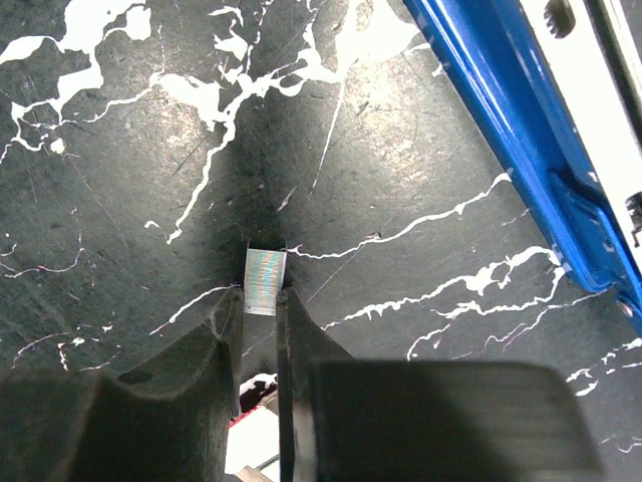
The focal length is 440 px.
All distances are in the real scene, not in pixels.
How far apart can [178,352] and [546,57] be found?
10.0 centimetres

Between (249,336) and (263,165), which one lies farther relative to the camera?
(249,336)

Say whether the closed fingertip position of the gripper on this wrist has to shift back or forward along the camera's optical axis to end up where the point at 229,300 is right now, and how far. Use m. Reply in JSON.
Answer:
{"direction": "back", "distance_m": 0.019}

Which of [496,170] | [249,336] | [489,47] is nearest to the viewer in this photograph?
[489,47]

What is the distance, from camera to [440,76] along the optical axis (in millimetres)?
124

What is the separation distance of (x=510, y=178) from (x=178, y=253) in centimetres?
10.8

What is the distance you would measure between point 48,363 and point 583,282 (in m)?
0.193

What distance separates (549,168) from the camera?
12.7 cm

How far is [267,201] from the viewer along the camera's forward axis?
0.445 feet

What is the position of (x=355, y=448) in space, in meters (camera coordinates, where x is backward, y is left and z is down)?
(-0.030, -0.002, 0.014)

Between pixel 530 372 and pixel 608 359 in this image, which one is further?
pixel 608 359

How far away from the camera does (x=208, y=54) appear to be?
0.116 m

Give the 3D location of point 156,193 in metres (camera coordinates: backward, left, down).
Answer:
(-0.132, 0.051, -0.015)

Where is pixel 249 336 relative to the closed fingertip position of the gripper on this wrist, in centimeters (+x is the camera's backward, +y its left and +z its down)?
(-1.0, 0.5, 1.6)

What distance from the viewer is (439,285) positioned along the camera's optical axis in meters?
0.154

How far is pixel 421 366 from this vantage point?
35 millimetres

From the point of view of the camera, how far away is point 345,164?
133mm

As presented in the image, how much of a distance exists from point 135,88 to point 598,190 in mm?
125

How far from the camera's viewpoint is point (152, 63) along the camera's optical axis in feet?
0.379

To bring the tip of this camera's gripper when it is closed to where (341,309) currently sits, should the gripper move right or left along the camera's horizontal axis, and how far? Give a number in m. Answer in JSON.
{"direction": "right", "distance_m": 0.028}

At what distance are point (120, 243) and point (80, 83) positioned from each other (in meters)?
0.050

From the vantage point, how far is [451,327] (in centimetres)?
16.3

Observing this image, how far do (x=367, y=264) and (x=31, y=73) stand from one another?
115mm

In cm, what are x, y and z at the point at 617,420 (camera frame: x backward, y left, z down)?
(-19.0, -12.3, 7.5)

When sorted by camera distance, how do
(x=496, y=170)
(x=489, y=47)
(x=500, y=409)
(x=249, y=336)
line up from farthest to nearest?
(x=249, y=336), (x=496, y=170), (x=489, y=47), (x=500, y=409)

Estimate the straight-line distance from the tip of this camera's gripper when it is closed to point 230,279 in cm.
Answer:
1.2
